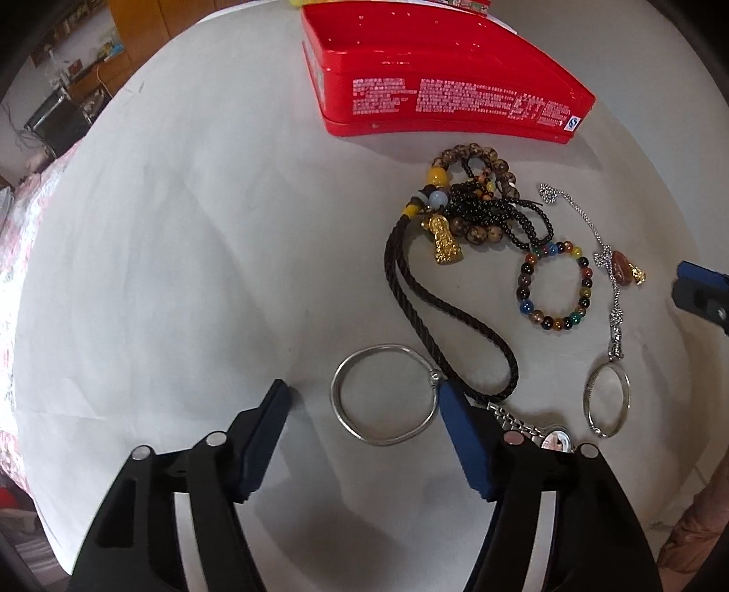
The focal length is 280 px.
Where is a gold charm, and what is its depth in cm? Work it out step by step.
Pixel: (446, 247)
Opposite edges: (432, 215), (451, 262)
Span in the image = √((451 - 432)² + (262 - 215)²) = 51 px
Physical span ≈ 2.7 cm
Distance from the camera = focal length · physical span / span in the image = 280 · 2.7 / 51 = 14.8 cm
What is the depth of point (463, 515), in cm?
10.3
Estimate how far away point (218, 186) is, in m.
0.152
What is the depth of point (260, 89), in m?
0.190
